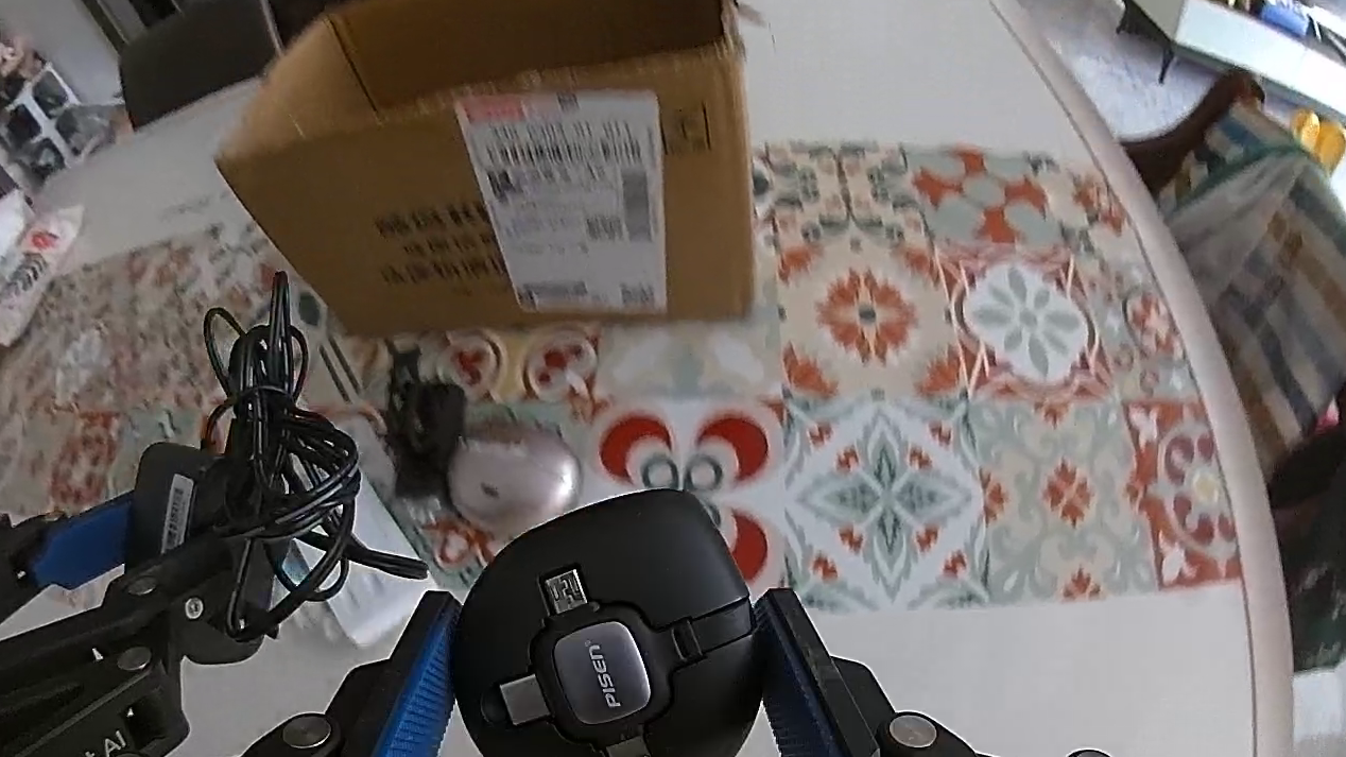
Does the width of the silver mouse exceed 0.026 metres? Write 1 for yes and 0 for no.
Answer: 1
